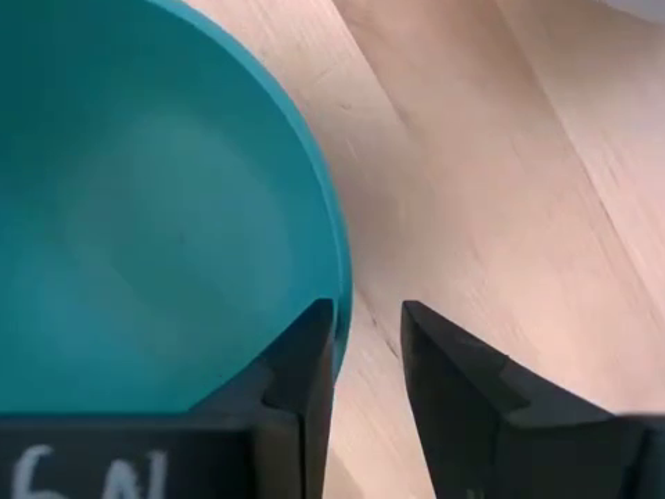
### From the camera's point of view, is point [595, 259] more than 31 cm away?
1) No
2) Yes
1

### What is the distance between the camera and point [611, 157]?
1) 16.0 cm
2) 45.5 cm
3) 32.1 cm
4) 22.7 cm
1

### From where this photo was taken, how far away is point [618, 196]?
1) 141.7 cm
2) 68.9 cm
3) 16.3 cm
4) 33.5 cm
3

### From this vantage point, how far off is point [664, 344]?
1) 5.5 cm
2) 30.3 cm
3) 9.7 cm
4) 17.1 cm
4

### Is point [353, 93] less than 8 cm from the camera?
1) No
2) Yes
1

